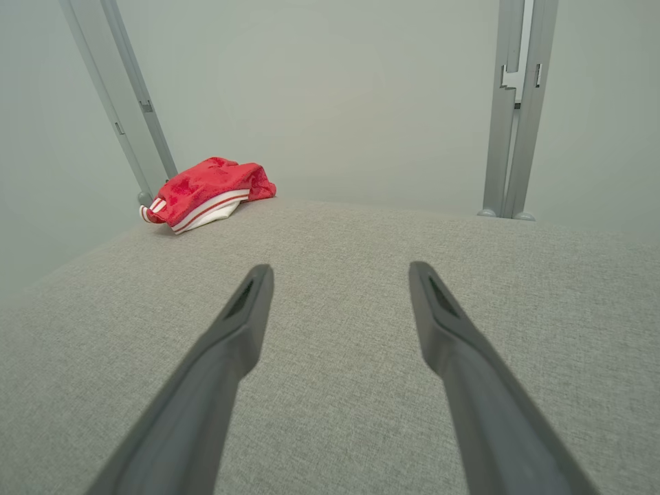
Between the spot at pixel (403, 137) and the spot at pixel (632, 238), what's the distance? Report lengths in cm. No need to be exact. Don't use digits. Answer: Forty-five centimetres.
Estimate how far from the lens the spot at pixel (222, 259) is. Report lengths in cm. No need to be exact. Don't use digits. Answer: Thirty-nine centimetres.
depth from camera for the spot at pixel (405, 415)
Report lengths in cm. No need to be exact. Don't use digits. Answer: Twenty centimetres.
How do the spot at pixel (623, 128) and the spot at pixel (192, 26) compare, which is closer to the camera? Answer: The spot at pixel (623, 128).
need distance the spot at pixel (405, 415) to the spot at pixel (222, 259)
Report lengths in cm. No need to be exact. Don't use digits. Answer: Twenty-six centimetres.
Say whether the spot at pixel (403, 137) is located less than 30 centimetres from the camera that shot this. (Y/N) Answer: N.
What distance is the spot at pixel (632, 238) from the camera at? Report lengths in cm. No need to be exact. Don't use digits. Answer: Thirty-four centimetres.
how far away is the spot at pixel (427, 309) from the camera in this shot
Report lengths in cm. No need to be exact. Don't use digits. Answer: Nine centimetres.
